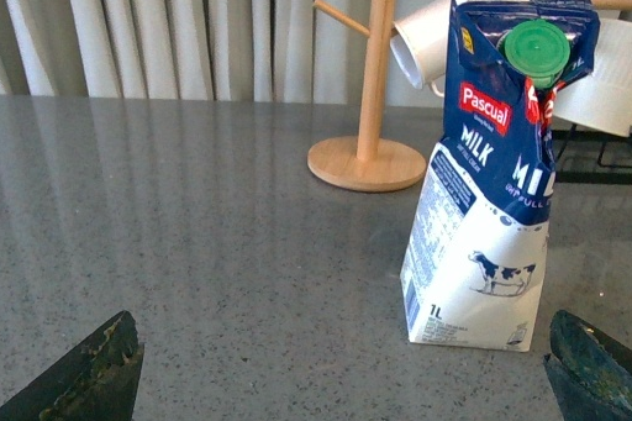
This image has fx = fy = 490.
Input: In a frame centered on the wooden mug tree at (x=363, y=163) with image x pointing right, is the x coordinate of the green cap at (x=536, y=47) negative or positive?
Output: positive
Input: If a robot used the wooden mug tree's position as its estimate of where the green cap at (x=536, y=47) is, which way would that estimate be off in the image, left or right?
Output: left
Input: Under the rule 'ignore the wooden mug tree unless it is the nearer of it and the green cap at (x=536, y=47) to the lens', is the wooden mug tree ignored?
Output: yes
